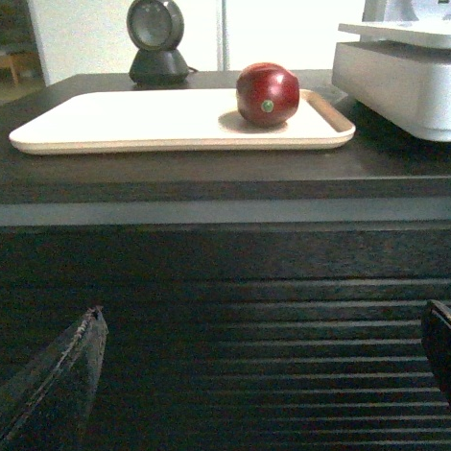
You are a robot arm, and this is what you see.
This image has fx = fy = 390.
- how far away is the red apple from the camera in this shot
- Estimated at 349mm.
- Depth estimate for the scale, please.
- 276mm, roughly.
- Tell me the width of the red apple in the real world.
- Roughly 59mm.
